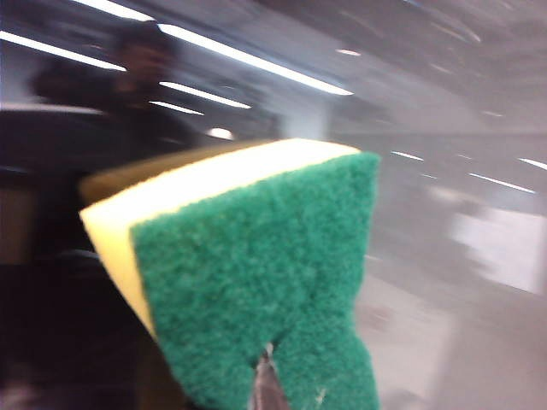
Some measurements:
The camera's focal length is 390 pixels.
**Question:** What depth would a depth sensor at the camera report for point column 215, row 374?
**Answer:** 77 mm

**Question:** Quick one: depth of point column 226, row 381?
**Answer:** 80 mm

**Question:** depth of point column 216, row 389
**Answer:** 78 mm

